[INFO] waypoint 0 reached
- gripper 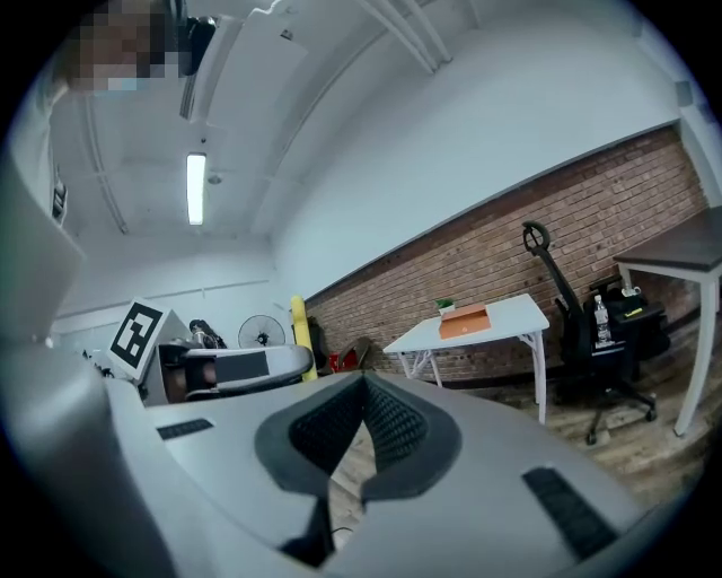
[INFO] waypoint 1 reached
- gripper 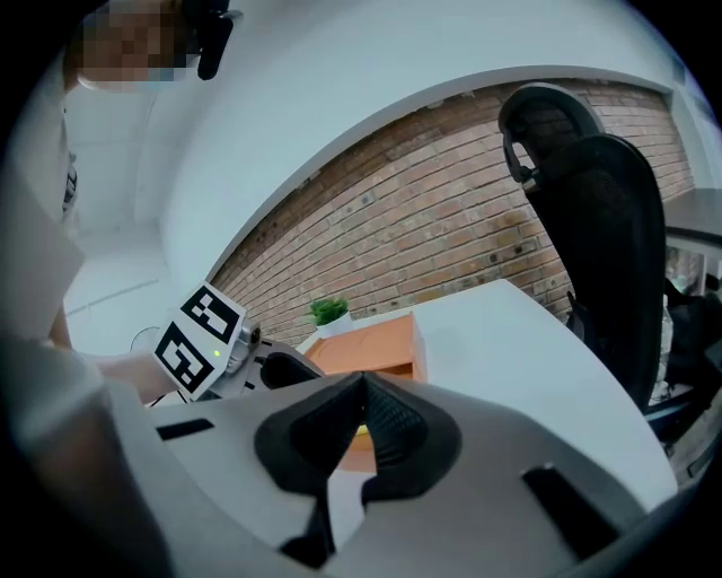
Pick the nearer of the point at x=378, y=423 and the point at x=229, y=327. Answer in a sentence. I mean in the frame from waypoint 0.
It looks like the point at x=378, y=423 is nearer.

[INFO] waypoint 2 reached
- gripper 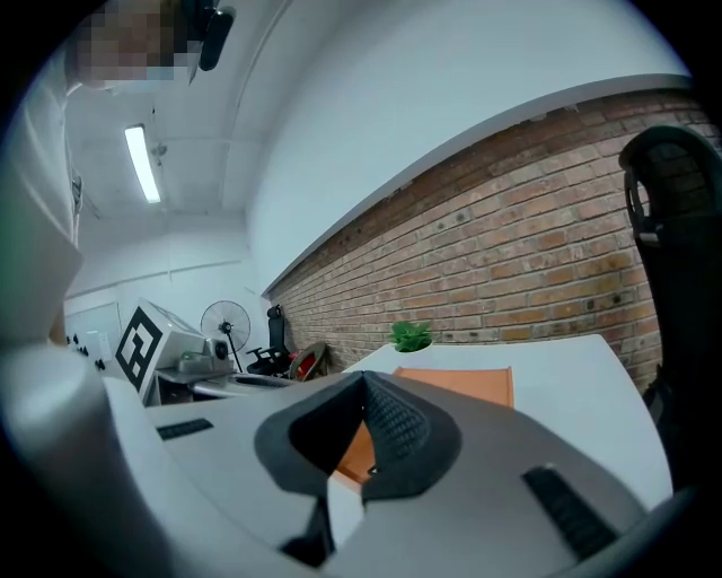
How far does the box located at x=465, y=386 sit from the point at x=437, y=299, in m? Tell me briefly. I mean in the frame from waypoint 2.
About 0.514 m apart.

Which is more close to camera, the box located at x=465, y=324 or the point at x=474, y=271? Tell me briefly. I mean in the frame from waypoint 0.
the box located at x=465, y=324

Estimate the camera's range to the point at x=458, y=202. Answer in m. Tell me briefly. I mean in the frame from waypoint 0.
Approximately 1.089 m.

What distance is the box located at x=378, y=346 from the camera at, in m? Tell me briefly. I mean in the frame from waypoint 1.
Estimated at 0.290 m.

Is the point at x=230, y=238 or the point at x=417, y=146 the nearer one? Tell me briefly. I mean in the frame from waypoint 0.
Going with the point at x=417, y=146.

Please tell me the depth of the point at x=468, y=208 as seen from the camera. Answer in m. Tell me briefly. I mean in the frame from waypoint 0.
1.062 m, roughly.

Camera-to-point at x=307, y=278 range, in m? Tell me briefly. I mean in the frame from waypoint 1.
0.931 m, roughly.

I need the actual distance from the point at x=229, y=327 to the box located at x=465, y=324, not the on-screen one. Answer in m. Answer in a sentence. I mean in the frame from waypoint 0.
I'd say 3.423 m.

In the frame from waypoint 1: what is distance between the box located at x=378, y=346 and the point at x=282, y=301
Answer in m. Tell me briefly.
Around 0.966 m.

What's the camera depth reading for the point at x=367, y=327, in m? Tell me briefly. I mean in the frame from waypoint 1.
Approximately 0.375 m.

